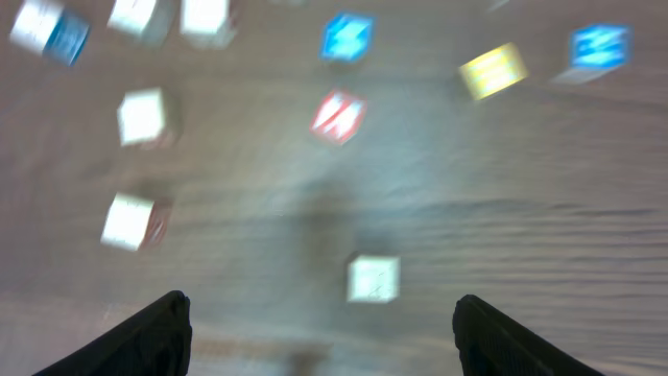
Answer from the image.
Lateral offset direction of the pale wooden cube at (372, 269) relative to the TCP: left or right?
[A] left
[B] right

B

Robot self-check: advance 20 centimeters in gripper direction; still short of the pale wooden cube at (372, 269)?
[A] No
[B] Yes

A

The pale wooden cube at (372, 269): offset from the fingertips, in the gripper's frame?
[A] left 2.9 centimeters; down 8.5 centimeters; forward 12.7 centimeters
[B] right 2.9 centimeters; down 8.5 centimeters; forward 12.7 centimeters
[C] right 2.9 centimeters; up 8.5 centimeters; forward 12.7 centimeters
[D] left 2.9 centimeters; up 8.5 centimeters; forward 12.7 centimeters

B

